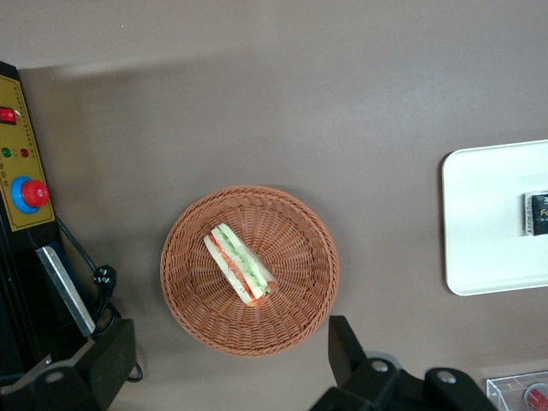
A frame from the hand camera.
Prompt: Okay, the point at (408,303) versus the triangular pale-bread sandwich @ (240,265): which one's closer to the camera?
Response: triangular pale-bread sandwich @ (240,265)

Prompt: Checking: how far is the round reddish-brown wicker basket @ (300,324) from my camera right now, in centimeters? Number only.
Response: 56.8

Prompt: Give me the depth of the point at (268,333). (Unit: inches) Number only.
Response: 22.9

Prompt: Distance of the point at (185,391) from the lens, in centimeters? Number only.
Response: 63.0

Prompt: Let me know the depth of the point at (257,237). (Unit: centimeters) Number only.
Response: 57.4

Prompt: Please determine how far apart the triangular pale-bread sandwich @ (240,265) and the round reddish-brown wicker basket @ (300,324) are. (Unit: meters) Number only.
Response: 0.164

